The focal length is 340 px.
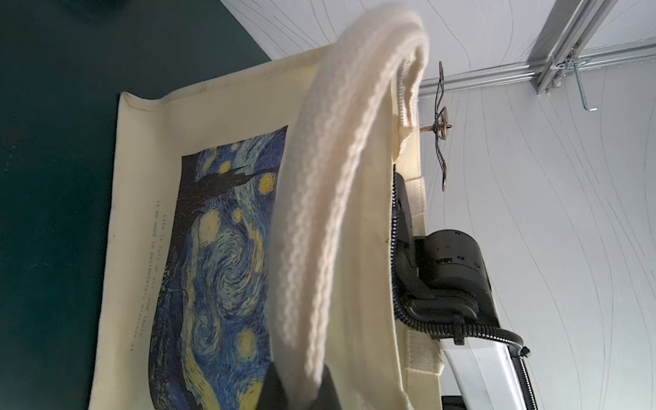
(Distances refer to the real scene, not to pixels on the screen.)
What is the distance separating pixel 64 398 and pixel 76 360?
0.028 m

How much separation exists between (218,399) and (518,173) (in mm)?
832

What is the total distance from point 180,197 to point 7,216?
126mm

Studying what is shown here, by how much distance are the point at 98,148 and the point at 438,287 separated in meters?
0.338

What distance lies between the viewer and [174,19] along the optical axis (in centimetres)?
42.6

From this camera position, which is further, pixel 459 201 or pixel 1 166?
pixel 459 201

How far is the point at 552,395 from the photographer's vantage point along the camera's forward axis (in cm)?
78.4

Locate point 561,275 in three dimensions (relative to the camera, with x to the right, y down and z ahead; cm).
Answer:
(50.6, 14.3, 80.4)

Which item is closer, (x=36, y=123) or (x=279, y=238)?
(x=279, y=238)

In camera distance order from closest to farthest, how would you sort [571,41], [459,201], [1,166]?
[1,166]
[571,41]
[459,201]

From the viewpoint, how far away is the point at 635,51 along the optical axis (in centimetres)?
78.4

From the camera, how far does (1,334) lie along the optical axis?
9.01 inches

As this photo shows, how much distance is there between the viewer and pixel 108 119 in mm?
324

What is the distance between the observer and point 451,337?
287mm

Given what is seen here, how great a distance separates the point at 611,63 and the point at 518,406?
0.817 metres

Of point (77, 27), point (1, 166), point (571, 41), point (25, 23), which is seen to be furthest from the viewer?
point (571, 41)

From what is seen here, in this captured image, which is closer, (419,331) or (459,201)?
(419,331)

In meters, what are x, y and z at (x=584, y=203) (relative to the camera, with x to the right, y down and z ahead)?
(0.558, -0.004, 0.807)

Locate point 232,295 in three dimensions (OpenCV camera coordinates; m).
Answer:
(-0.069, 0.061, 0.239)

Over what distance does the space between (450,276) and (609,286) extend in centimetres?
68.3

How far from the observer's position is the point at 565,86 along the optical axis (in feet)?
2.772

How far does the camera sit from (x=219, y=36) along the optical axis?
1.718ft

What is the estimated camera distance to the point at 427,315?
29.0 centimetres
